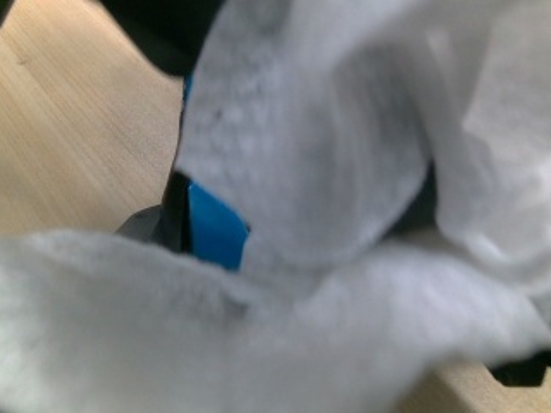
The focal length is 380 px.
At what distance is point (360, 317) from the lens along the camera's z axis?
0.052 meters

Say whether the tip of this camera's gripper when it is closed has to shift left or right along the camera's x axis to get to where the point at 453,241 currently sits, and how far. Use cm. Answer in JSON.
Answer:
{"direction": "right", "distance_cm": 2.0}

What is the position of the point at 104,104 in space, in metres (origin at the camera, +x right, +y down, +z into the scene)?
(-0.065, -0.039, 0.139)

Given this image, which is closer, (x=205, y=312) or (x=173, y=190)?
(x=205, y=312)

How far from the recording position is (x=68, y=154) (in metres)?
0.127

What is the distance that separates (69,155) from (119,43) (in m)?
0.060

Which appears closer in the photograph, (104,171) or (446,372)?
(446,372)

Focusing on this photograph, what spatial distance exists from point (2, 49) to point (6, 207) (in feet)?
0.275

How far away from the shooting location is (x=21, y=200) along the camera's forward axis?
118 millimetres

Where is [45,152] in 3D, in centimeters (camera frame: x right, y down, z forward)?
(-8.0, -1.9, 12.8)

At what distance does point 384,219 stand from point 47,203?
10.8 cm

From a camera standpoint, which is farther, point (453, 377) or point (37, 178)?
point (37, 178)

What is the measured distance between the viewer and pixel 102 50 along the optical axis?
0.155 meters

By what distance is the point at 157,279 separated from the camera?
0.063 meters

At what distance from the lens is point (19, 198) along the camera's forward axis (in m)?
0.118

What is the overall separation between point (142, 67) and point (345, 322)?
13.6 centimetres

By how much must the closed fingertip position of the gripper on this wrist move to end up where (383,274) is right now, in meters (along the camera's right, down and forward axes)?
(0.009, 0.003, -0.059)

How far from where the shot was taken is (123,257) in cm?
6.5

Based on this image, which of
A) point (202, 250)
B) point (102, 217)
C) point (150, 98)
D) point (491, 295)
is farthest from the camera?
point (150, 98)

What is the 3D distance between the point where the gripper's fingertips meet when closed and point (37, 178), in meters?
0.087

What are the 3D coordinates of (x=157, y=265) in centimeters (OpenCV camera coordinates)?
(-2.1, 1.0, 6.5)

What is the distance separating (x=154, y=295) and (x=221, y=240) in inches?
0.71

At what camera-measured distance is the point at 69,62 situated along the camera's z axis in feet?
0.495

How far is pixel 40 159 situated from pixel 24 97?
34mm

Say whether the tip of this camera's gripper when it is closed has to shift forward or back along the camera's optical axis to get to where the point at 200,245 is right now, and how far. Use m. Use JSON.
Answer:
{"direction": "back", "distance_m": 0.038}

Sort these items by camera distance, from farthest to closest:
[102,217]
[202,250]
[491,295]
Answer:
[102,217] > [202,250] > [491,295]

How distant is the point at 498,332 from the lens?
0.053 metres
